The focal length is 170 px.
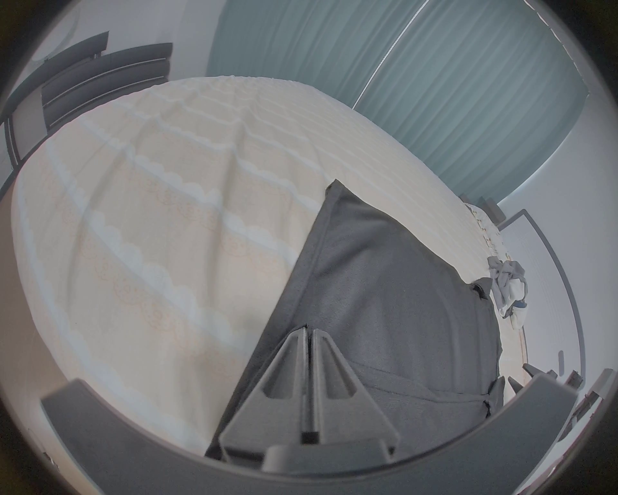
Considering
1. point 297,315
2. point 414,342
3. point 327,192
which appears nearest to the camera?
point 297,315

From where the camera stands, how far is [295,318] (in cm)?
11.3

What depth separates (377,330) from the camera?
0.442 ft

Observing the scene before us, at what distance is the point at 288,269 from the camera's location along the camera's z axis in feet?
0.453

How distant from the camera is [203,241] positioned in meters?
0.115

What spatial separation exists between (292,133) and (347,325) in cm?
32.0

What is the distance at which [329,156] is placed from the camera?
0.281 meters

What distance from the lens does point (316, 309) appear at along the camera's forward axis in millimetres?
121

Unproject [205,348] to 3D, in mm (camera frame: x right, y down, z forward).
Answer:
(-64, 62, 84)

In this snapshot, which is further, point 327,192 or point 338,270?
point 327,192

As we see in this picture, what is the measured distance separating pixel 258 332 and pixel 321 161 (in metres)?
0.256

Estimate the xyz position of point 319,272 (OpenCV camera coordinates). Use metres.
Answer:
(0.010, 0.021, 0.143)

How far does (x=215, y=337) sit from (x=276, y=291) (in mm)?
54

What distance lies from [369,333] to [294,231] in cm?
11.5

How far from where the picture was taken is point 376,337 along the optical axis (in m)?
0.130

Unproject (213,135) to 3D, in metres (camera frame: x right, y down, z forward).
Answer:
(-0.129, -0.154, 0.183)

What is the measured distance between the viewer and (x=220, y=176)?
0.151 metres

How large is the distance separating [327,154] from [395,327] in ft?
0.947

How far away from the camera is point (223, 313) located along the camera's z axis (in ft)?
0.329

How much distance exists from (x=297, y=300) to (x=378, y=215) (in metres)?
0.166

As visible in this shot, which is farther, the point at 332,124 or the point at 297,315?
the point at 332,124

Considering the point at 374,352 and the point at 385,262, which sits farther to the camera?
the point at 385,262

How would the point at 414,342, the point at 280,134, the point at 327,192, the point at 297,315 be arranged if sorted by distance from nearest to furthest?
the point at 297,315 → the point at 414,342 → the point at 327,192 → the point at 280,134
